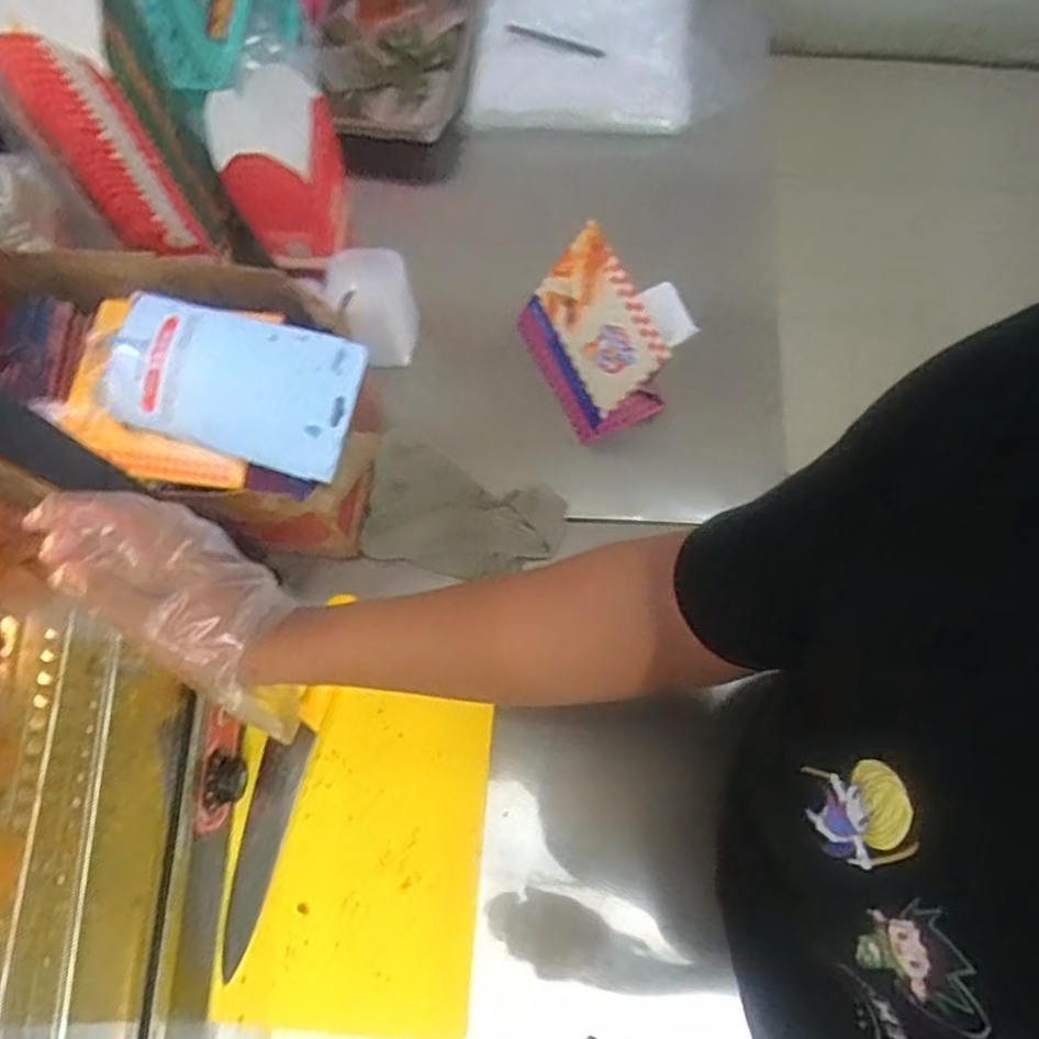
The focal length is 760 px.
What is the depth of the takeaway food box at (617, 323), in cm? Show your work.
Opposite edges: (676, 289), (568, 420)
Actual span ≈ 18.0 cm
Apparent span = √((676 − 568)² + (420 − 289)²) = 170 px
Depth = focal length × actual span ÷ apparent span = 760 × 18.0 ÷ 170 = 80.5 cm
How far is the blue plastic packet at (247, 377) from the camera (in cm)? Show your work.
Opposite edges: (106, 342), (353, 415)
Actual span ≈ 20.7 cm
Apparent span = √((353 − 106)² + (415 − 342)²) = 258 px
Depth = focal length × actual span ÷ apparent span = 760 × 20.7 ÷ 258 = 61.0 cm
